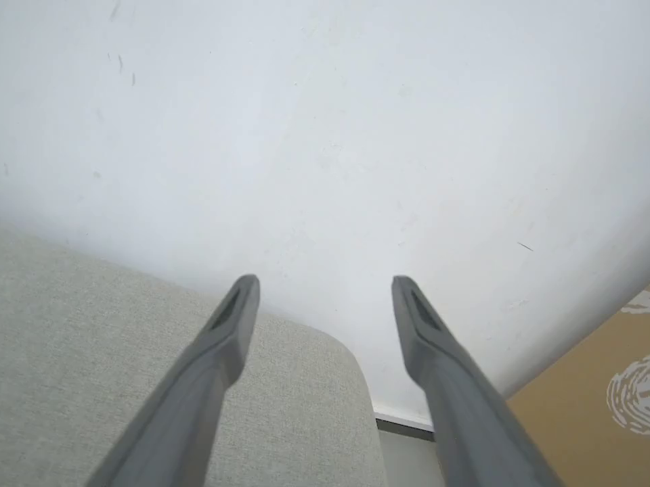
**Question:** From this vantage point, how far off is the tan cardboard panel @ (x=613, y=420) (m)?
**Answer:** 0.535 m

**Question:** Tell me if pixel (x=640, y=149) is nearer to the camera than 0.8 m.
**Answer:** Yes

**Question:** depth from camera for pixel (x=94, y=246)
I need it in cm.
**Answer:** 56.6 cm

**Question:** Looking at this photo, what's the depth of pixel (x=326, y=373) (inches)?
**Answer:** 15.9 in

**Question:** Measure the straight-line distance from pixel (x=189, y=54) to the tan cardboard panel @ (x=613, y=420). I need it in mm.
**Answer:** 844 mm

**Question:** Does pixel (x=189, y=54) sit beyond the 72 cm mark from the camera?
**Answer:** No

